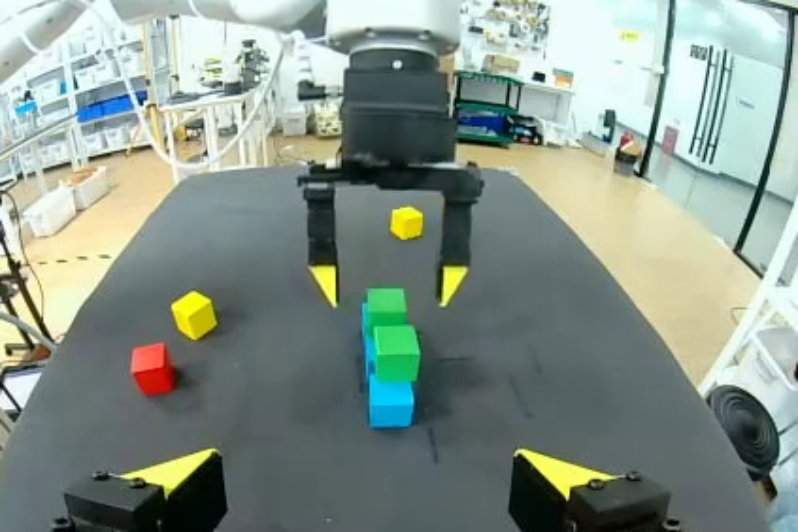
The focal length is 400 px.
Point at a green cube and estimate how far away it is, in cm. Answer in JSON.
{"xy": [397, 344], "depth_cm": 27.9}
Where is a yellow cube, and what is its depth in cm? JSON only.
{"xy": [191, 310], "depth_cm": 34.5}
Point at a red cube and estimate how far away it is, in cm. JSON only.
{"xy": [153, 376], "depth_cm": 28.9}
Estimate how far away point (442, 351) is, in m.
0.357
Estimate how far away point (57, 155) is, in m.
3.202
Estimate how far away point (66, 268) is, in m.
1.800
